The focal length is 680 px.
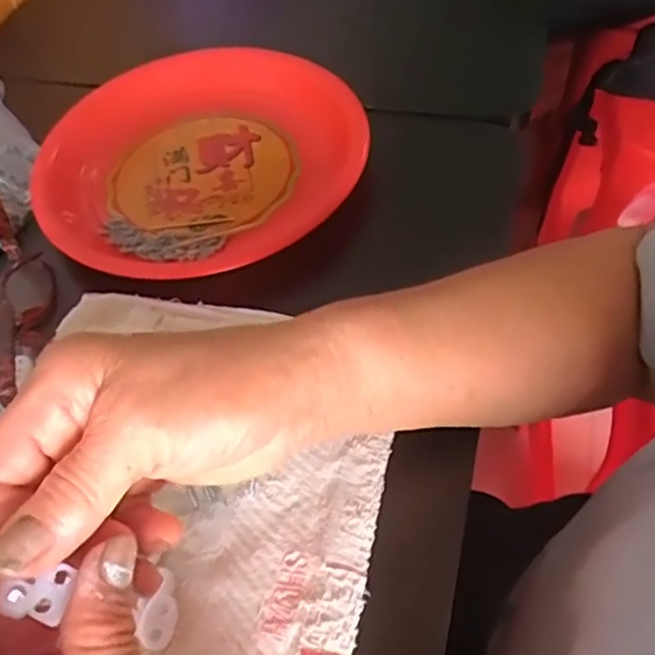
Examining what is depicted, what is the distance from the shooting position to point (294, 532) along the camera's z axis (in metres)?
0.323

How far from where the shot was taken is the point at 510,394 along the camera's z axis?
0.315 meters

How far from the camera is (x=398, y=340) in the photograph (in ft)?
0.918

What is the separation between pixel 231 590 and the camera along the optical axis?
0.311 metres

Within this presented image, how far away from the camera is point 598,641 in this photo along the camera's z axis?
273mm

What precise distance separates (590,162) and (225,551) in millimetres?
994

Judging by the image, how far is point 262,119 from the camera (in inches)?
20.35

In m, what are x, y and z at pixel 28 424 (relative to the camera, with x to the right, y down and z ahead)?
(-0.099, 0.032, 0.226)

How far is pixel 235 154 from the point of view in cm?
49.5

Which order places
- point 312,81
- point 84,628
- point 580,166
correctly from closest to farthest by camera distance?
1. point 84,628
2. point 312,81
3. point 580,166

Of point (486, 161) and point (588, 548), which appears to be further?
point (486, 161)

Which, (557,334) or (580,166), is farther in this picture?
(580,166)

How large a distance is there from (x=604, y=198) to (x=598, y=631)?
803 mm

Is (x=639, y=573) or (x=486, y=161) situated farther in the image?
(x=486, y=161)

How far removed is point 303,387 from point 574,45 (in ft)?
3.739

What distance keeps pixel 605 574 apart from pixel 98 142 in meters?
0.439

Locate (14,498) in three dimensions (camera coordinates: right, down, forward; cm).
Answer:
(-10.5, 5.7, 22.9)

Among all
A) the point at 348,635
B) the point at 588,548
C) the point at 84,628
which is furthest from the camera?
the point at 588,548

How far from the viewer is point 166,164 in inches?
19.56

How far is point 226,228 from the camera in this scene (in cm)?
45.5

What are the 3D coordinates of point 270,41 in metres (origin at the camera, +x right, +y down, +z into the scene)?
(-0.080, -0.404, 0.966)

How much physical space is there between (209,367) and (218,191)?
0.266 m

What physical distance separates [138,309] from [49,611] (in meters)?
0.224
